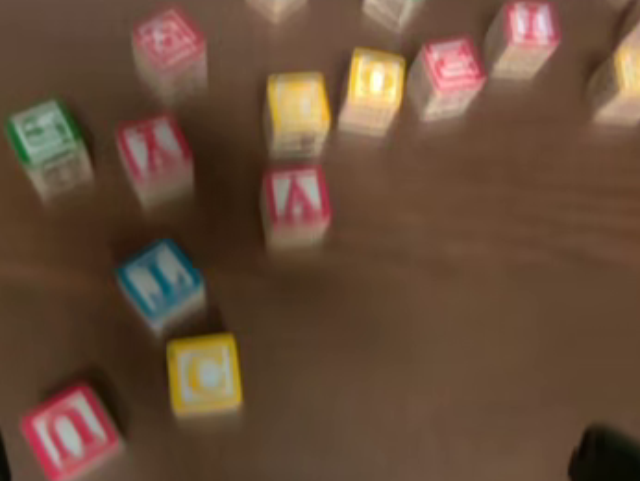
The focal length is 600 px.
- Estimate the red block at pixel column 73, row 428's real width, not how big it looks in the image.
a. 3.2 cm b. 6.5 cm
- a
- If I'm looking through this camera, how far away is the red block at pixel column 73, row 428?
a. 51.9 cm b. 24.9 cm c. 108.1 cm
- b
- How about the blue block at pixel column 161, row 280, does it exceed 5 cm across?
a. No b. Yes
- a
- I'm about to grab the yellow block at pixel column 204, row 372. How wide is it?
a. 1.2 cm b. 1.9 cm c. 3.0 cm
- c
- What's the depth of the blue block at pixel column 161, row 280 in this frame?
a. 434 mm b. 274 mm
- b
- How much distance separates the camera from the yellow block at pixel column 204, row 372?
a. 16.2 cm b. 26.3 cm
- b
